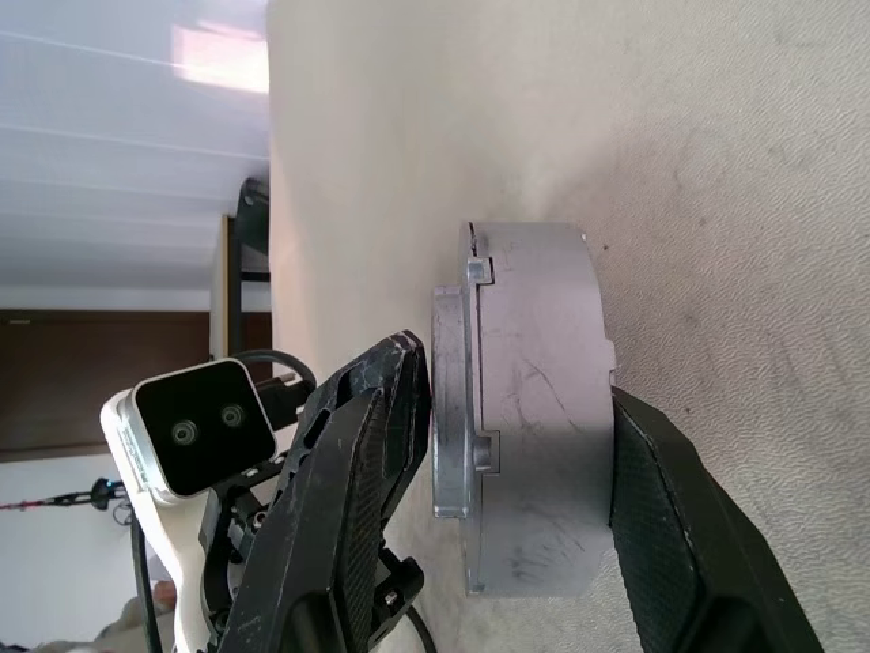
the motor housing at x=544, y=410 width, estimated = 3.0 centimetres.
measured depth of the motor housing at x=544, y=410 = 8.2 centimetres.
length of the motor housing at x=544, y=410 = 6.7 centimetres.
